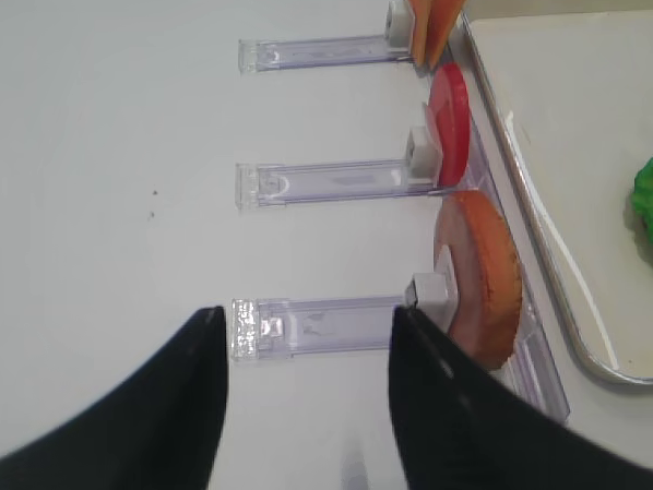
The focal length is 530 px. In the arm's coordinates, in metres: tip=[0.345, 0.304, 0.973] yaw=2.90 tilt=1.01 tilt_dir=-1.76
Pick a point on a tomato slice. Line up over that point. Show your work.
Tomato slice: pixel (450, 110)
Spot straight below the gripper: (336, 484)
Gap right in the image ≈ 0.084 m
Gap up in the image ≈ 0.200 m
Image right, in the arm's axes = (cos(yaw), sin(yaw)) = (cos(2.90), sin(2.90)) = (-0.971, 0.239)
Image up, in the arm's axes = (-sin(yaw), cos(yaw)) = (-0.239, -0.971)
Move = gap right × image right + gap up × image up = 0.084 × (-0.971, 0.239) + 0.200 × (-0.239, -0.971) = (-0.129, -0.174) m
New position = tip + move = (0.345, 0.304) + (-0.129, -0.174) = (0.216, 0.130) m
Length of the move = √((-0.129)² + (-0.174)²) = 0.217 m
Lined up before the move (within 0.02 m)? 0.217 ≥ 0.02, so no
